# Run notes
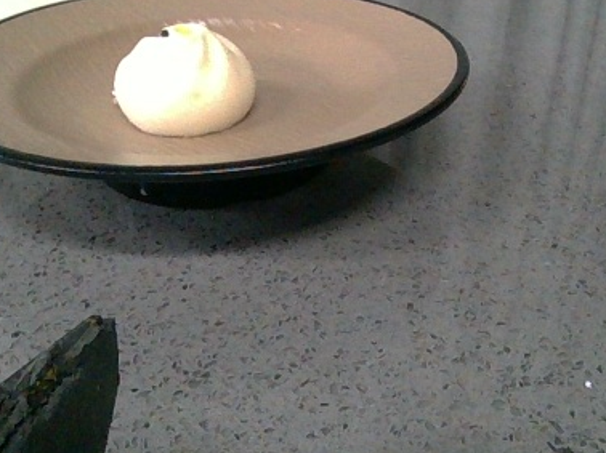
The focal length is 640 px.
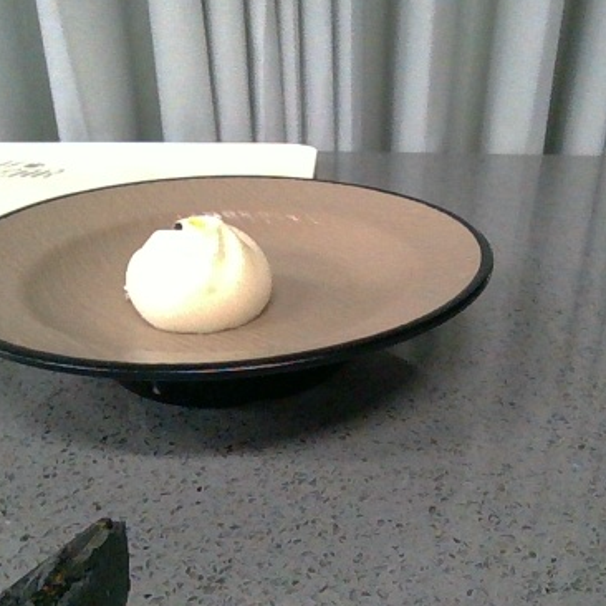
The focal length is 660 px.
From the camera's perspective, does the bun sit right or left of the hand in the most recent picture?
Left
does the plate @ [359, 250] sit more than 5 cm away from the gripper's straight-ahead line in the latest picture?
No
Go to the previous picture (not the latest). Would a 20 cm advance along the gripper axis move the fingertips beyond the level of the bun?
Yes
